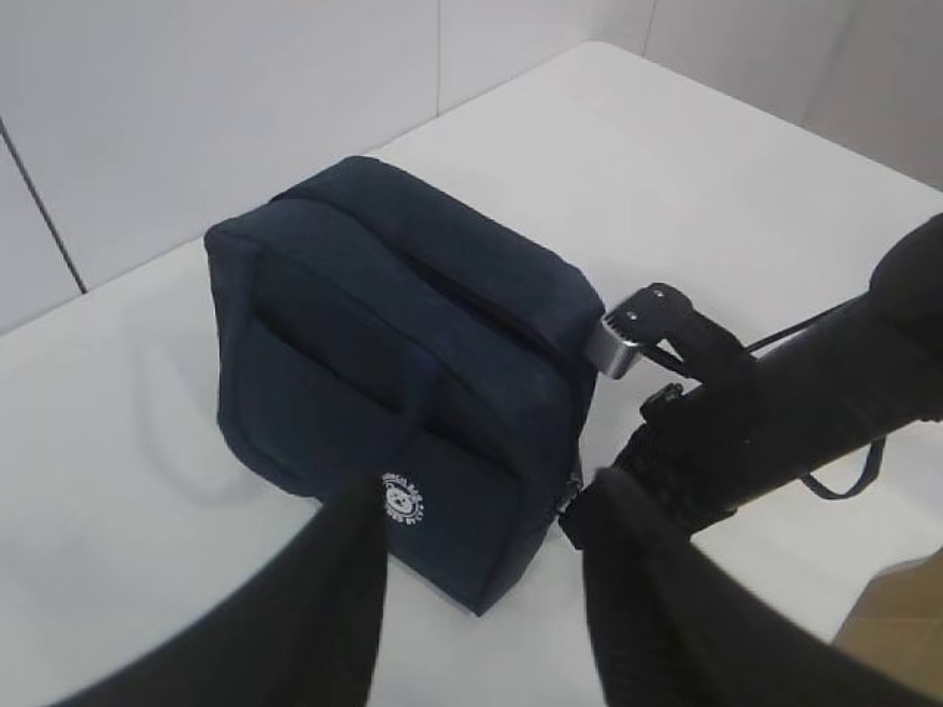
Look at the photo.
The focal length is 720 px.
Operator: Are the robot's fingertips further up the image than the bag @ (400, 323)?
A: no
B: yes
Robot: A
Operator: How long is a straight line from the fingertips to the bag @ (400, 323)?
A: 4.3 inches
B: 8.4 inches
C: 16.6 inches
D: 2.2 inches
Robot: B
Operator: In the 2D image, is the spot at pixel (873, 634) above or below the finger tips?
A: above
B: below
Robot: B
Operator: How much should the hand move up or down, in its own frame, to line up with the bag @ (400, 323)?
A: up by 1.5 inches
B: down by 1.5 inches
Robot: B
